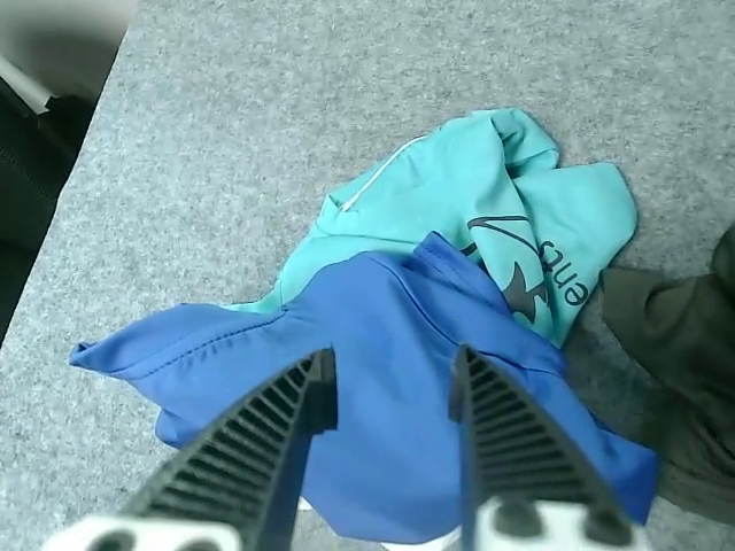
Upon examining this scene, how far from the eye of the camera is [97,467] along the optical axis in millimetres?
369

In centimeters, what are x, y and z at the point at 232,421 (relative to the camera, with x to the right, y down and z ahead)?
(-2.6, 2.8, 10.2)

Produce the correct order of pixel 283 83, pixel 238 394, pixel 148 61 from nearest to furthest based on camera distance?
pixel 238 394, pixel 283 83, pixel 148 61

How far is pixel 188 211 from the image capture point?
0.403m

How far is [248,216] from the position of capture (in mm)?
387

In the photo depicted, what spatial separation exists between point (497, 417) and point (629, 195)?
0.810 ft

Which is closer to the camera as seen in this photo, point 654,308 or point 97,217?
point 654,308

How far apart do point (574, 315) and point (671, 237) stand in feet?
0.244

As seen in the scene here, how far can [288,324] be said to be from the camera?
0.840 feet

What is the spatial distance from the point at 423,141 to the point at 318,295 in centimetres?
12.6

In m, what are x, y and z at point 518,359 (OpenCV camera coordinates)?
(0.073, 0.040, 0.248)

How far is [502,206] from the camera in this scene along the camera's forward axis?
0.294 meters

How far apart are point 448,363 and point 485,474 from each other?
0.153m

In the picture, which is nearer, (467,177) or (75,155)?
(467,177)

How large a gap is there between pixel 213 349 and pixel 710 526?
26.0cm

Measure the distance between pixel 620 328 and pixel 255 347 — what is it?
0.198 meters

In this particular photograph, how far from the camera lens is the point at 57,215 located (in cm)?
44.5

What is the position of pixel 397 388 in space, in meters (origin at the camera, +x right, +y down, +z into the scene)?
(0.014, 0.049, 0.225)

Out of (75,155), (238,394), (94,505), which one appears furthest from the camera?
(75,155)

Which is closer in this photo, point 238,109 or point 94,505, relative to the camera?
point 94,505

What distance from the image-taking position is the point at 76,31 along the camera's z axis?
2.510ft

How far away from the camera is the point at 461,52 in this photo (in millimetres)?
371

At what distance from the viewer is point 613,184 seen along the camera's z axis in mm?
299
